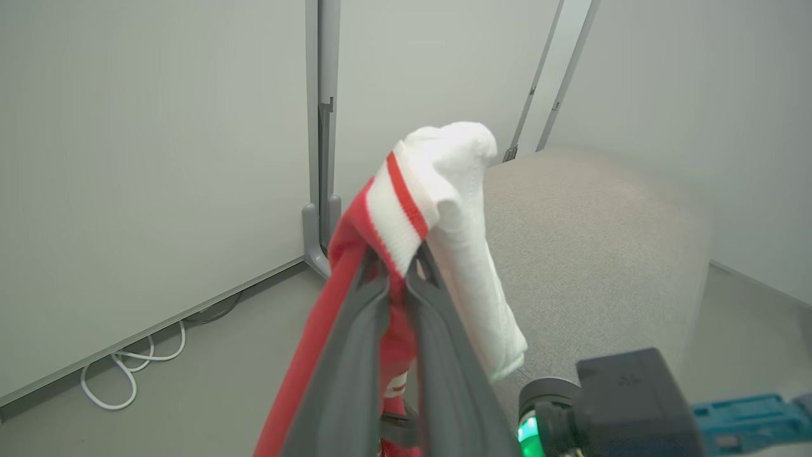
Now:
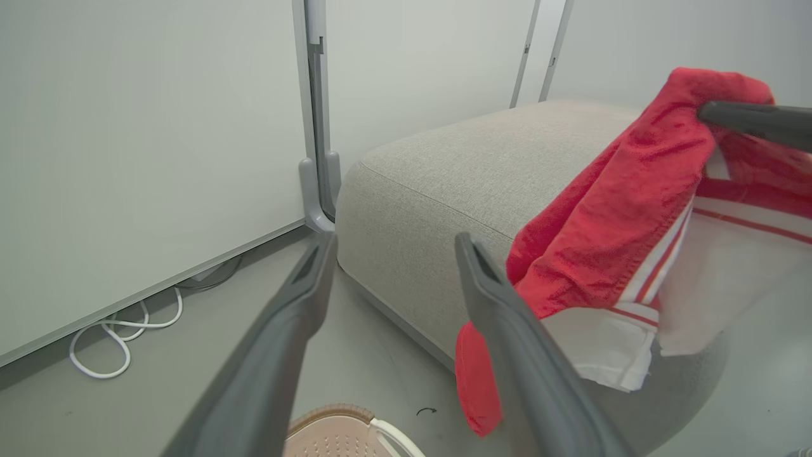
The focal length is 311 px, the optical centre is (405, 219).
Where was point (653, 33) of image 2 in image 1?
[654, 92]
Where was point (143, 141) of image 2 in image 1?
[160, 201]
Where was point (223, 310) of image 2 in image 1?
[223, 345]
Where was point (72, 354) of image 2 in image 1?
[83, 382]
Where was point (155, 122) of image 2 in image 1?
[172, 184]
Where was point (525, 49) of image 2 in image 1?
[531, 91]
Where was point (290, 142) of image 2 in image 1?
[295, 191]
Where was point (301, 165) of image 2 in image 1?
[304, 210]
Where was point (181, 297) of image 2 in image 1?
[184, 329]
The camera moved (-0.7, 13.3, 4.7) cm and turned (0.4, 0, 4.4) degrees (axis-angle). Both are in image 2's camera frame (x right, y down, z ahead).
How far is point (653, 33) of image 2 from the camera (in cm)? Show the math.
Same point in image 1: (654, 92)
Lens distortion: too large to triangulate
Depth ≈ 104.1 cm
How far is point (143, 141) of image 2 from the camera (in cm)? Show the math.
Same point in image 1: (160, 201)
Lens distortion: too large to triangulate
Depth ≈ 49.5 cm
